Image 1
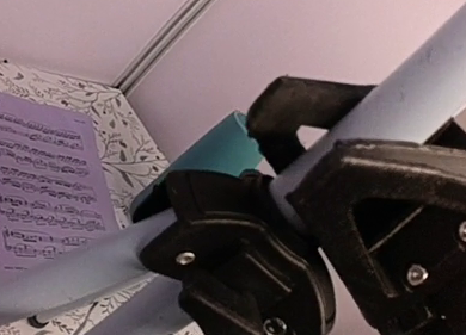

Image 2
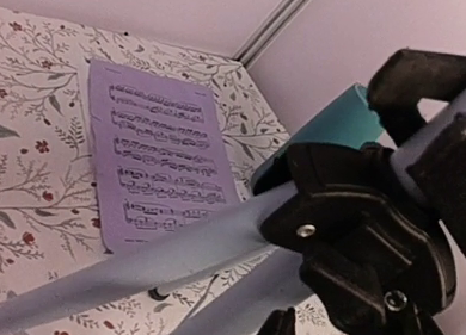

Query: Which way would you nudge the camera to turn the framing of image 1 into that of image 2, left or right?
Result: left
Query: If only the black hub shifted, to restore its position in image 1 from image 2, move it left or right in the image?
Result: left
